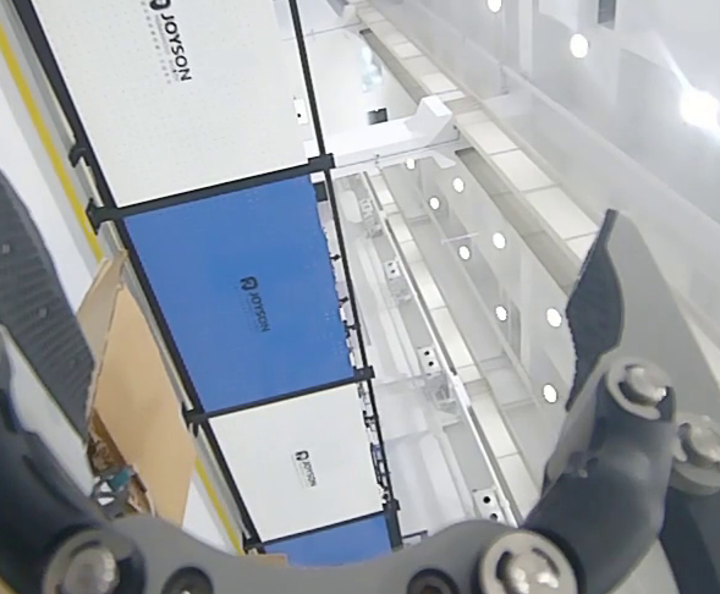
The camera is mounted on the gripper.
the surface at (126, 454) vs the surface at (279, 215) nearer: surface at (126, 454)
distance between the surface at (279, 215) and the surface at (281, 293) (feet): 1.7
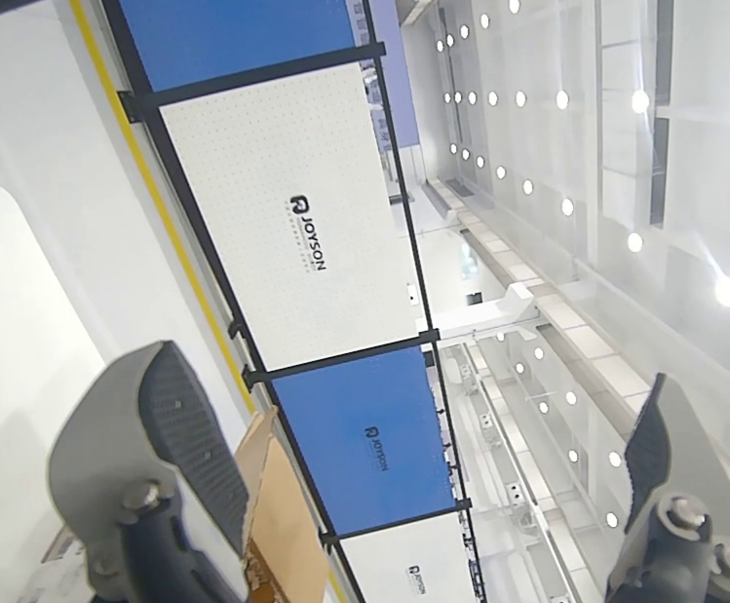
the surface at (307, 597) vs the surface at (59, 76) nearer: surface at (307, 597)
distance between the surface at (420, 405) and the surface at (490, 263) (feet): 15.4
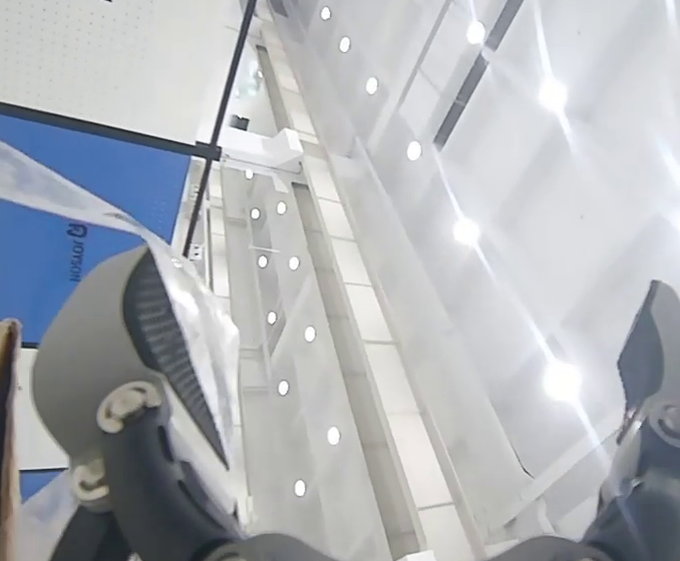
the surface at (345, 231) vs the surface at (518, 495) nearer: surface at (518, 495)
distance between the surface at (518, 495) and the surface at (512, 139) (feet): 11.1
